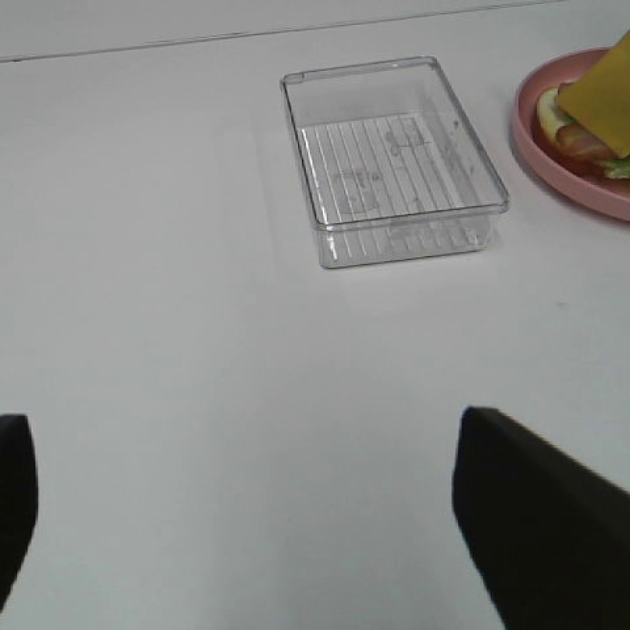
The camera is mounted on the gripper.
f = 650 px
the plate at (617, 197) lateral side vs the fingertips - Right
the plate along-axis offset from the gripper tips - 35.4 centimeters
